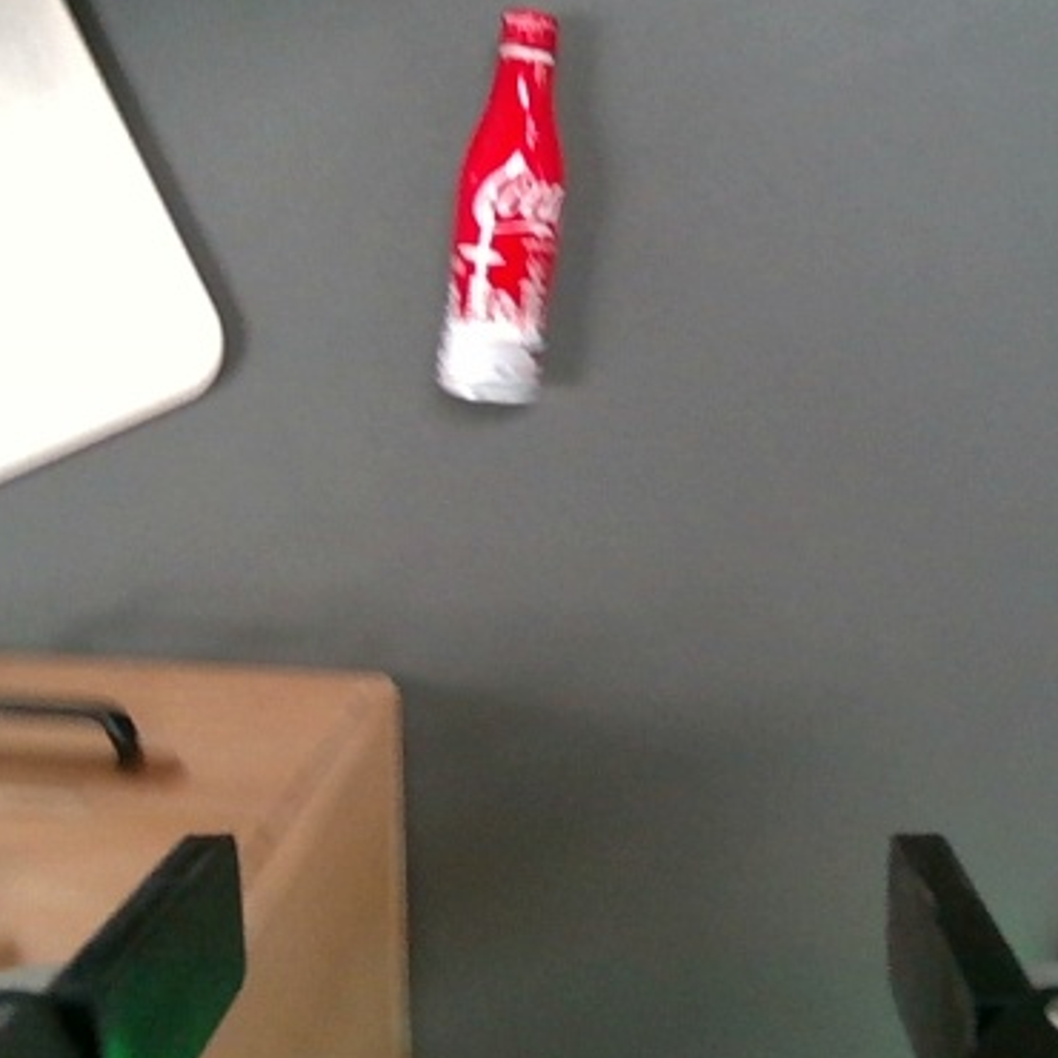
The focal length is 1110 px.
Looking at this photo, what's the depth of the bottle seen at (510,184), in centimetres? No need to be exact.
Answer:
It's about 53 cm away.
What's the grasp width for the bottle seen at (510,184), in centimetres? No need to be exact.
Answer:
Around 5 cm, I'd say.
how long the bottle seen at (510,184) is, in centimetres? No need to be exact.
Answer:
I make the bottle seen at (510,184) about 18 cm.
